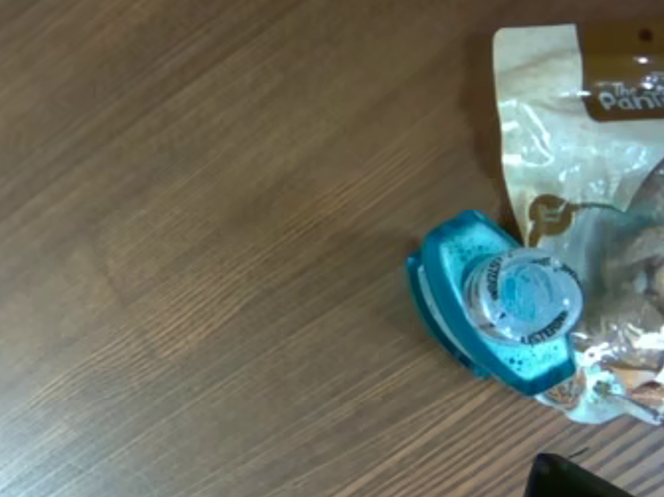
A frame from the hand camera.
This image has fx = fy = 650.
In camera coordinates, point (x=320, y=212) has a depth of 15.8 in.
Point (x=534, y=337) sits 8.6 in from the camera.
The straight-line distance between point (x=141, y=434) and point (x=534, y=337) is 10.4 in.
The 3D distance between point (x=320, y=212) and point (x=631, y=282) comes to 6.7 in.
The photo places point (x=141, y=434) at a depth of 15.3 in.
Taking depth into account, point (x=121, y=345) and point (x=324, y=193) are 6.3 in apart.
The estimated depth of point (x=550, y=440) from the camera is 15.1 in.
